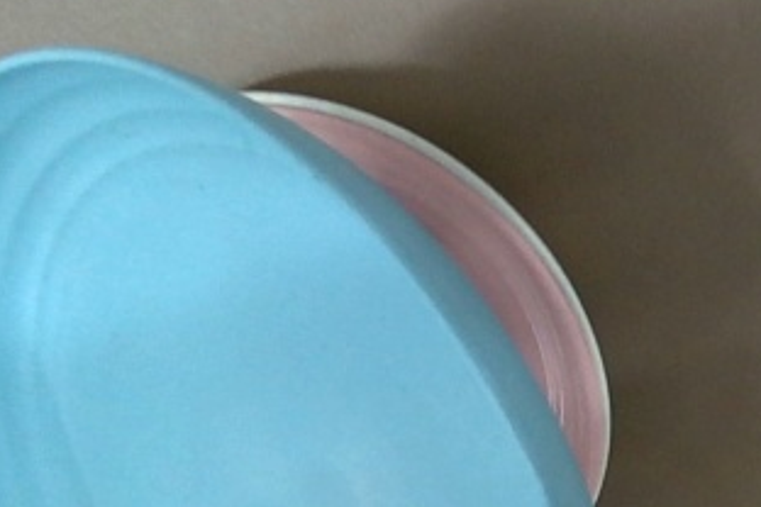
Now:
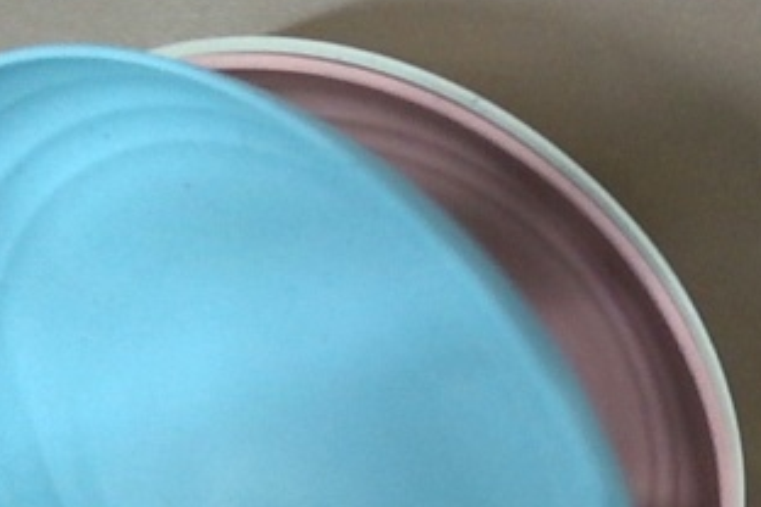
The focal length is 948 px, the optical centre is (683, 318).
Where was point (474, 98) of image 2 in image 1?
[412, 135]
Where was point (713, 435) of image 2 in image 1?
[585, 367]
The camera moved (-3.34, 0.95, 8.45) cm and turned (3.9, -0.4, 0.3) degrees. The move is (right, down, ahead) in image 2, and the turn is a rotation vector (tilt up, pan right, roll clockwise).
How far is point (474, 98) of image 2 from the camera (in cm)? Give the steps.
Same point in image 1: (412, 135)
Lens distortion: small
Without the rotation = (412, 135) rotated by (-3.9, 0.4, -0.3) degrees = (421, 203)
Parallax in y = 203 - 98 = 105 px
Pixels from centre = 203 - 318 = -115 px
Depth = (focal length * move down - pixels from centre * move ahead) / parallax = (948 * 0.95 - (-115) * 8.45) / 105 = (900.6 - (-971.75)) / 105 = 1872.35 / 105 = 17.8 cm
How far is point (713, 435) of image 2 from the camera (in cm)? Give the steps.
Same point in image 1: (585, 367)
Lens distortion: small
Without the rotation = (585, 367) rotated by (-3.9, 0.4, -0.3) degrees = (592, 432)
Parallax in x = 592 - 713 = -121 px
Pixels from centre = 592 - 683 = -91 px
Depth = (focal length * move right - pixels from centre * move ahead) / parallax = (948 * (-3.34) - (-91) * 8.45) / (-121) = (-3166.32 - (-768.95)) / (-121) = -2397.37 / (-121) = 19.8 cm
